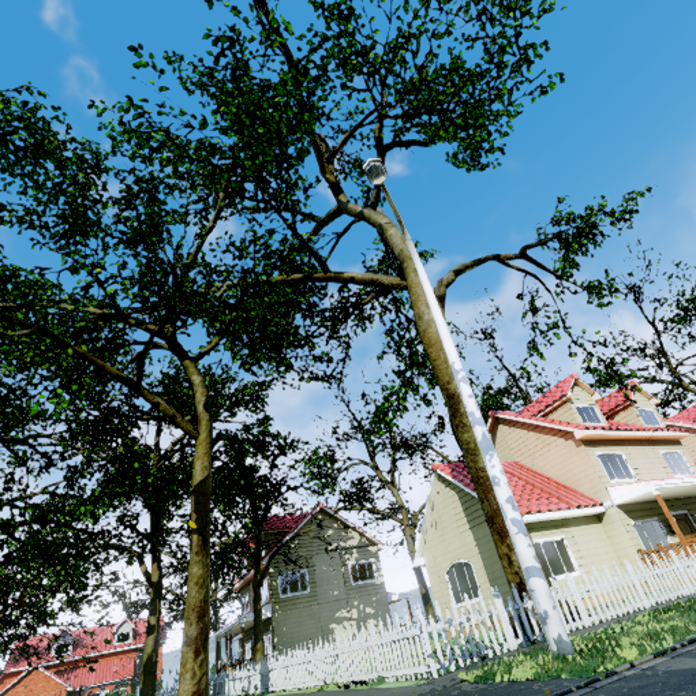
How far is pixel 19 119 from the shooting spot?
1295 cm

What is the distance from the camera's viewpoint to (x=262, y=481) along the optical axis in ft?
82.3

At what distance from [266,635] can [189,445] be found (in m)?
17.2

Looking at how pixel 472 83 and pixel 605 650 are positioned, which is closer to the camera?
pixel 605 650

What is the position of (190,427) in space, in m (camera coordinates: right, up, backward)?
(-5.61, -2.90, -16.01)

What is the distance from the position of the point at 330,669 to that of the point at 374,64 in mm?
21534

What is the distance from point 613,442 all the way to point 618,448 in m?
0.33

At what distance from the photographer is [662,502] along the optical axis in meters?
15.5

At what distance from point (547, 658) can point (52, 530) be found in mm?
16521

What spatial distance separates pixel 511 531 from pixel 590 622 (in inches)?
203

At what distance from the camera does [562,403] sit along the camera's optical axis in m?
20.2

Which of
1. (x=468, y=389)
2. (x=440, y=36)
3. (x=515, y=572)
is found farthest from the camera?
(x=440, y=36)

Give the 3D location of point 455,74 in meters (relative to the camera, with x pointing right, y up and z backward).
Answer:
(4.74, 11.95, -19.09)

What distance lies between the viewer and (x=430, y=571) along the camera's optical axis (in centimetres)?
1942

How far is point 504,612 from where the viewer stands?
28.8ft

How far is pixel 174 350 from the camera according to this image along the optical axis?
1789cm

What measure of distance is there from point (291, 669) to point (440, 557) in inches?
315

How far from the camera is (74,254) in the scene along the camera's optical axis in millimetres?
16971

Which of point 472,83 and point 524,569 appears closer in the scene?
point 524,569

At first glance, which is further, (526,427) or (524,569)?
(526,427)

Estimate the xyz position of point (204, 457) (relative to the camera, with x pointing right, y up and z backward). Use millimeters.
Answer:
(-4952, -3845, -15426)

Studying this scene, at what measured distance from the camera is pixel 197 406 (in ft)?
55.3

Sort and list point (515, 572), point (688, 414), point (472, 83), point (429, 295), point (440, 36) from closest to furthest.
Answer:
point (429, 295)
point (515, 572)
point (440, 36)
point (472, 83)
point (688, 414)
